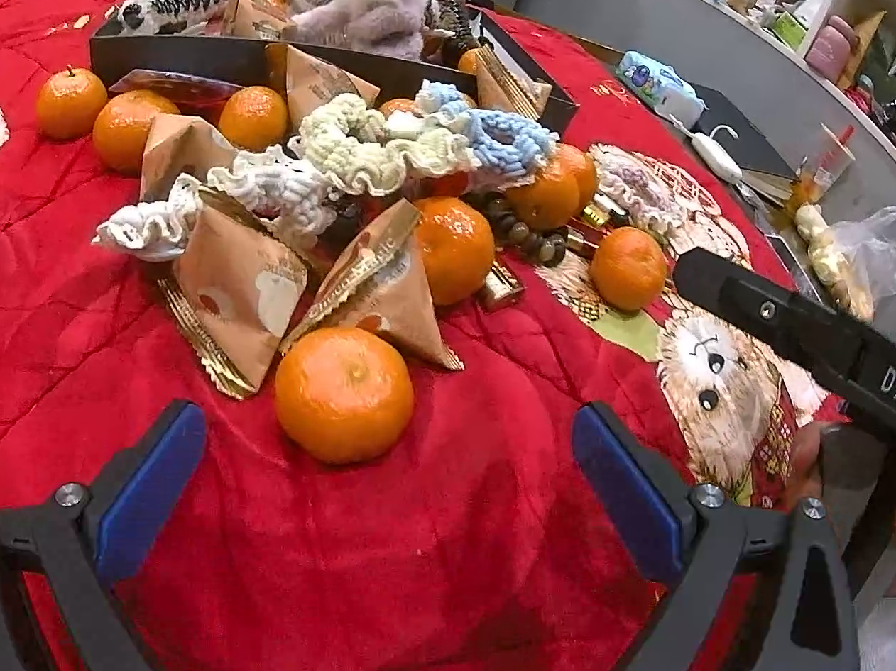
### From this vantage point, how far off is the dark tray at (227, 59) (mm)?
about 204 mm

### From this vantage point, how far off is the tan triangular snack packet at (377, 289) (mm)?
about 129 mm

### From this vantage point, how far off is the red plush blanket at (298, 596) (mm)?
about 88 mm

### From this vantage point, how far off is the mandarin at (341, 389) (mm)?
about 107 mm

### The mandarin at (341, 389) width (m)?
about 0.037 m

